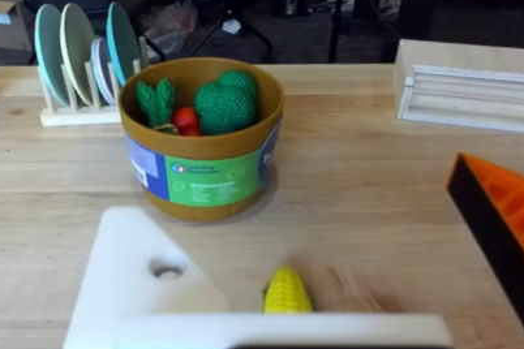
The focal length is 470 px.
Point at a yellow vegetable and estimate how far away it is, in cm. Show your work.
Position in the image: (288, 292)
Edge pixels: (265, 290), (306, 288)
Size in pixels = sqrt((306 - 265)^2 + (290 - 288)^2) = 41 px
Real size ≈ 2.8 cm
Distance from the camera = focal length * real size / size in pixels = 470 * 2.8 / 41 = 32.1 cm
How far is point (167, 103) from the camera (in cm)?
41.4
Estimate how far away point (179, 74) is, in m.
0.46
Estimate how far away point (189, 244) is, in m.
0.39
